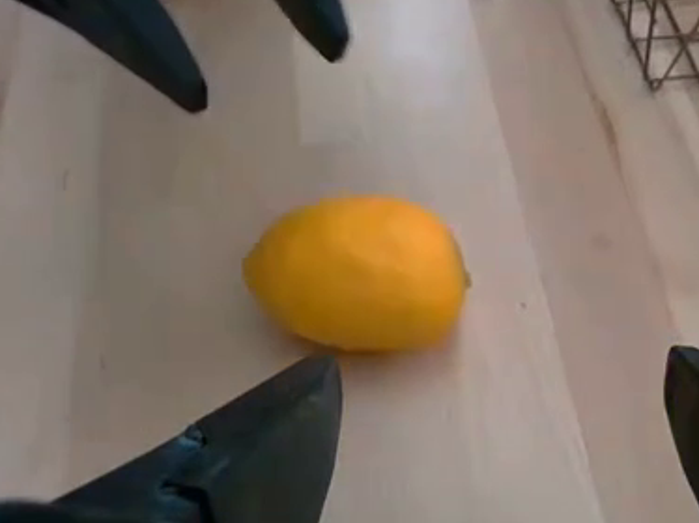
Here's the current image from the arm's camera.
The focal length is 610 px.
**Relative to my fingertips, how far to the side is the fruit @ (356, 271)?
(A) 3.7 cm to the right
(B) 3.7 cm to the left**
B

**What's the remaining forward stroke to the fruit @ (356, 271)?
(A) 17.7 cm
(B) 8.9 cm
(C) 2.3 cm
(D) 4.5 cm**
B

